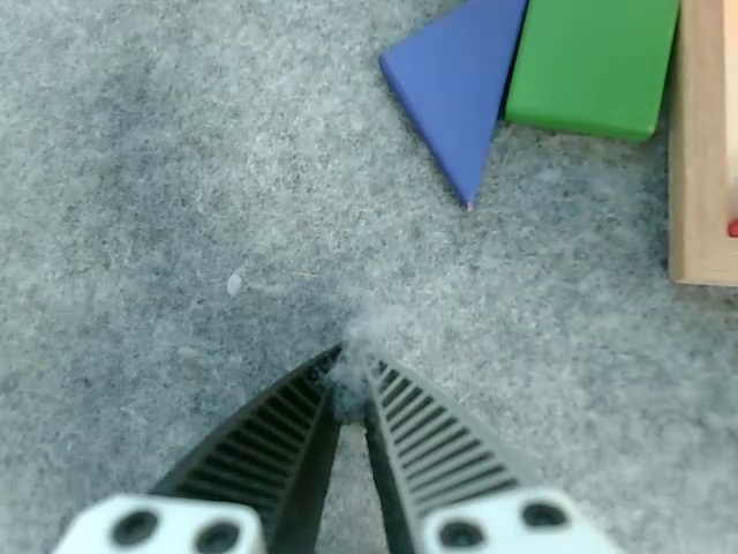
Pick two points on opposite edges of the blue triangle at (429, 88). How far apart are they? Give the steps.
True span ≈ 3.2 cm
Endpoints: (385, 78), (503, 105)
Span in the image = √((503 - 385)² + (105 - 78)²) = 121 px
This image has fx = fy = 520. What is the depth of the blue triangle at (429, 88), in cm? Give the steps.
Distance from the camera = focal length × true span / span in the image = 520 × 3.2 / 121 = 13.8 cm
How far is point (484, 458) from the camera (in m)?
0.086
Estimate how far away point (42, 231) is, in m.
0.162
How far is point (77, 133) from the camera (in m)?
0.164
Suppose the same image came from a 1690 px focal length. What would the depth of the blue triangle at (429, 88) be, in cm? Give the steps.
Distance from the camera = focal length × true span / span in the image = 1690 × 3.2 / 121 = 44.7 cm
